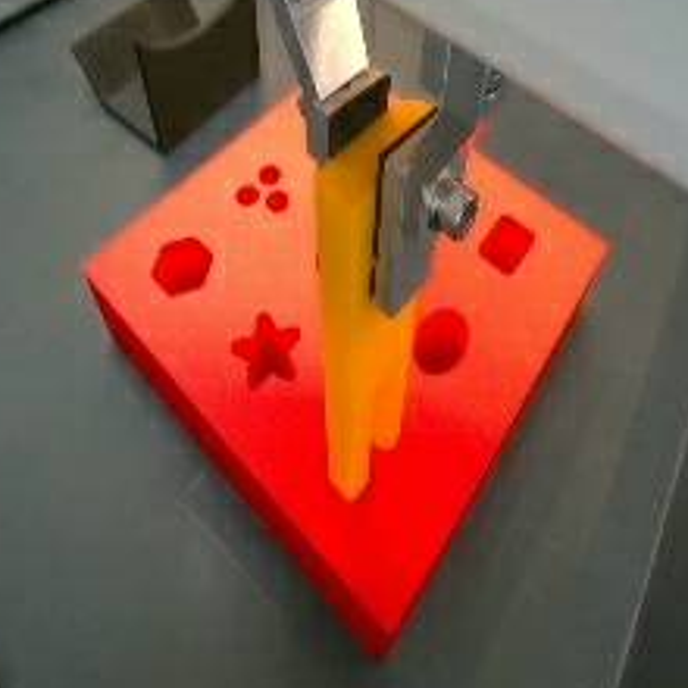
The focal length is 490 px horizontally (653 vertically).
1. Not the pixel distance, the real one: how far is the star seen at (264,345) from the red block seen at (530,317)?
15.3 cm
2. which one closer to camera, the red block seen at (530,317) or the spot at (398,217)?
the spot at (398,217)
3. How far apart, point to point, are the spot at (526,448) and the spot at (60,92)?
45.4 cm
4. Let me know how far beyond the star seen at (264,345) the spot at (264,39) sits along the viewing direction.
21.1 cm
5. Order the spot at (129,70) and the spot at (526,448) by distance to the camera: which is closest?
the spot at (526,448)
